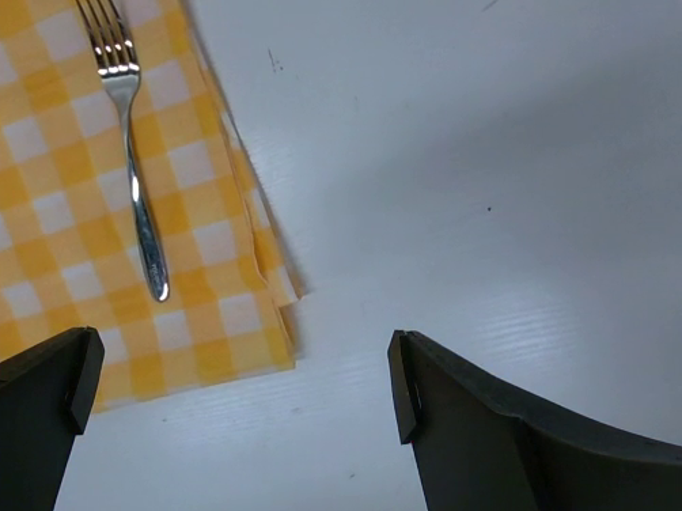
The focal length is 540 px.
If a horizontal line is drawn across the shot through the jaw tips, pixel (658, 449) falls below it.
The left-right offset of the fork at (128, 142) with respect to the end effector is 80 mm to the left.
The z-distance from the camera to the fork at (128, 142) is 334 mm.
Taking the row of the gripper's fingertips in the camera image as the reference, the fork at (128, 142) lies above it.
